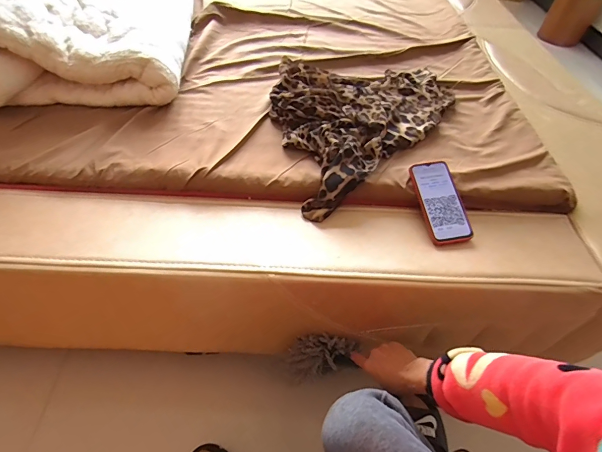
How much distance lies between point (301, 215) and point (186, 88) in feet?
1.72

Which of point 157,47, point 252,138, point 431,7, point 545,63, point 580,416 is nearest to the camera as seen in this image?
point 580,416

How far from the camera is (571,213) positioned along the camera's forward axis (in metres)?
0.74

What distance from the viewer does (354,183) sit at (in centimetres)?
69.6

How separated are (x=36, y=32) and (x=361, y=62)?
82.8 centimetres

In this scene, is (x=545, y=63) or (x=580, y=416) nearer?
(x=580, y=416)

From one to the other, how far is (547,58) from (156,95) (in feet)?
4.20

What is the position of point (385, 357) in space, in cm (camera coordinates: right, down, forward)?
(14.4, 22.4, 62.1)

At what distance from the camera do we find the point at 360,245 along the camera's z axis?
647mm

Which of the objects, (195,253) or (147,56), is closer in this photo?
(195,253)

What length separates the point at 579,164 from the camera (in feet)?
2.73

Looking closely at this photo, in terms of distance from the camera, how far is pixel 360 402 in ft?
1.60

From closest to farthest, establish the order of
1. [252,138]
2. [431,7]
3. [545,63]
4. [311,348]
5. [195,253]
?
[195,253]
[311,348]
[252,138]
[545,63]
[431,7]

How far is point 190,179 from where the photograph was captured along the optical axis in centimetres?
70.3

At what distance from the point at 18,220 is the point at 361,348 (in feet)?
2.25

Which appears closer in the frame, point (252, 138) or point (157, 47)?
point (252, 138)

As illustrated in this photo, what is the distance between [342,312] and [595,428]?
39.3 cm

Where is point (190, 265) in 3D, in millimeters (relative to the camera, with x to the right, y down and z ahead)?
(-181, 64, 595)

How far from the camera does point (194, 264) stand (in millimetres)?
595

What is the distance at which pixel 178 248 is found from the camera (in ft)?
2.04

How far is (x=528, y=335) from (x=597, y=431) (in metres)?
0.48

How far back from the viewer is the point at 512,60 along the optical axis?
1.22 metres

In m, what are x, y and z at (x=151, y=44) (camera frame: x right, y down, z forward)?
(-0.359, -0.436, 0.876)
